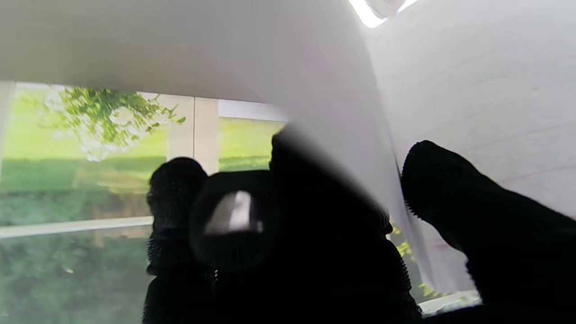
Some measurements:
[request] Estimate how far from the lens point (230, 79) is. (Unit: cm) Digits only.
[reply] 37.1
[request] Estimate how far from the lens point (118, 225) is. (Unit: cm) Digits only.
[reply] 39.9
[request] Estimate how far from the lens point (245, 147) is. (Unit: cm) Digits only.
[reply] 47.0
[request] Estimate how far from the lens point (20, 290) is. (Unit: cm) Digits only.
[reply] 35.7
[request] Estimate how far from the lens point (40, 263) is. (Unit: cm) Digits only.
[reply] 37.0
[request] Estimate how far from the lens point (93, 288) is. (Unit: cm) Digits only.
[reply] 38.3
